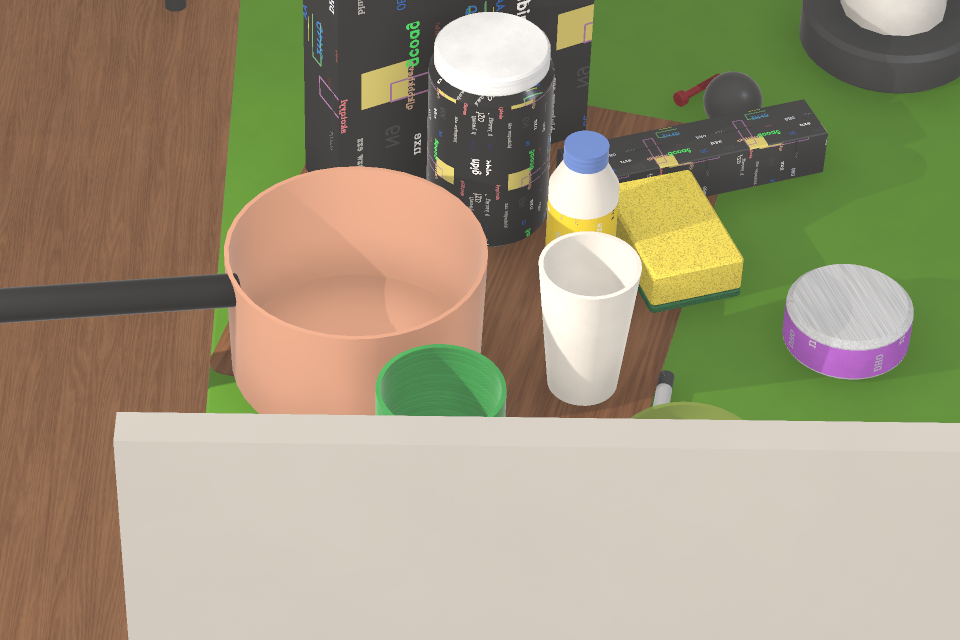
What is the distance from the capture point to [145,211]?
3.461m

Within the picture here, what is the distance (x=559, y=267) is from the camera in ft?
6.370

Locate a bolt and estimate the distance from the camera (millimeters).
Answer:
(685, 95), 2197 millimeters

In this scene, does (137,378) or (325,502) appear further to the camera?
(137,378)

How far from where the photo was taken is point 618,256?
1.936 meters

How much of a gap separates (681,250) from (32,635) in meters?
1.165

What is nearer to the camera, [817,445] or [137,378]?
[817,445]

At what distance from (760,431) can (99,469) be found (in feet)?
5.859

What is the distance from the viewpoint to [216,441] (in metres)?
1.433

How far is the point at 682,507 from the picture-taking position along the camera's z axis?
146.5cm

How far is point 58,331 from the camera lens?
10.844ft

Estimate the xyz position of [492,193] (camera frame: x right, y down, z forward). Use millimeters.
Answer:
(9, -86, 2039)

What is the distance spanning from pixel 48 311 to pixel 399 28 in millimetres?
330

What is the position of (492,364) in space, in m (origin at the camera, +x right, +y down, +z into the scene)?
(0.008, 0.027, 1.846)

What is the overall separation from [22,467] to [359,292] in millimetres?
1195

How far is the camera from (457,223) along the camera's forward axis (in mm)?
1976

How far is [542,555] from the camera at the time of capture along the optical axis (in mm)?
1487

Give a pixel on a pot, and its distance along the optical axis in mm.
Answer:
[316, 279], 2043 mm

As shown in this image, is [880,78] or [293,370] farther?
[880,78]
